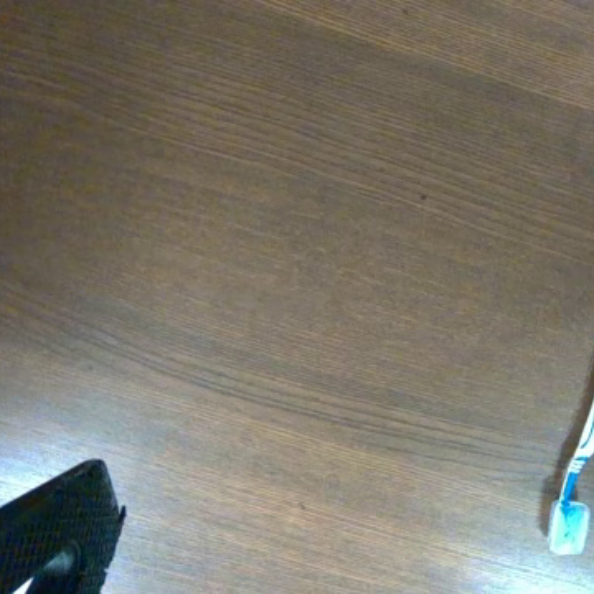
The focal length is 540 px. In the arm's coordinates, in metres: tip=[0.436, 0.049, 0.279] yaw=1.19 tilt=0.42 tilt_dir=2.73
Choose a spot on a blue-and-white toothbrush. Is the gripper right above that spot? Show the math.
Blue-and-white toothbrush: pixel (568, 522)
Going straight down, the gripper lands at: (370, 330)
Error right in the picture ≈ 0.144 m
Error up in the picture ≈ -0.139 m
Picture right, in the arm's axes = (cos(yaw), sin(yaw)) = (cos(1.19), sin(1.19)) = (0.372, 0.928)
Picture up, in the arm's axes = (-sin(yaw), cos(yaw)) = (-0.928, 0.372)
Move = error right × picture right + error up × picture up = 0.144 × (0.372, 0.928) + (-0.139) × (-0.928, 0.372) = (0.183, 0.082) m
Goal = tip + move = (0.436, 0.049) + (0.183, 0.082) = (0.619, 0.131) m
Length of the move = √(0.183² + 0.082²) = 0.201 m
Lined up (within 0.02 m)? 0.201 ≥ 0.02, so no
